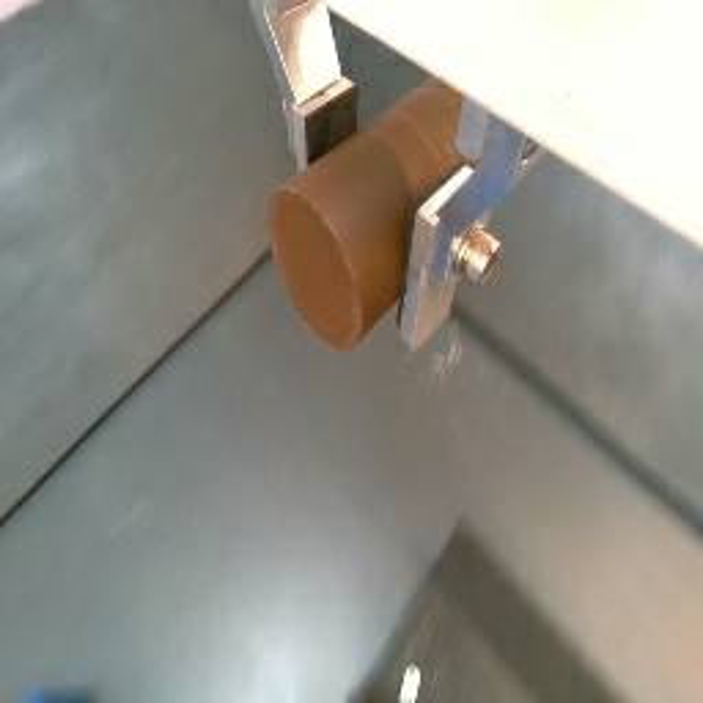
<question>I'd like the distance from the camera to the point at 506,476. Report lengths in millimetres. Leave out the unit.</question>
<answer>317</answer>
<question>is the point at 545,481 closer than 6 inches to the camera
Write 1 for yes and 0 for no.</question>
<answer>0</answer>
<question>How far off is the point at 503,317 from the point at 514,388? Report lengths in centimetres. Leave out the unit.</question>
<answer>4.4</answer>
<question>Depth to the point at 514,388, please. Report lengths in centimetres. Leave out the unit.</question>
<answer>34.4</answer>
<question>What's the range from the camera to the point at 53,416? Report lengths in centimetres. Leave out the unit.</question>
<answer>33.1</answer>
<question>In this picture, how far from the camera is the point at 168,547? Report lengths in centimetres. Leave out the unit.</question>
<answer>31.1</answer>
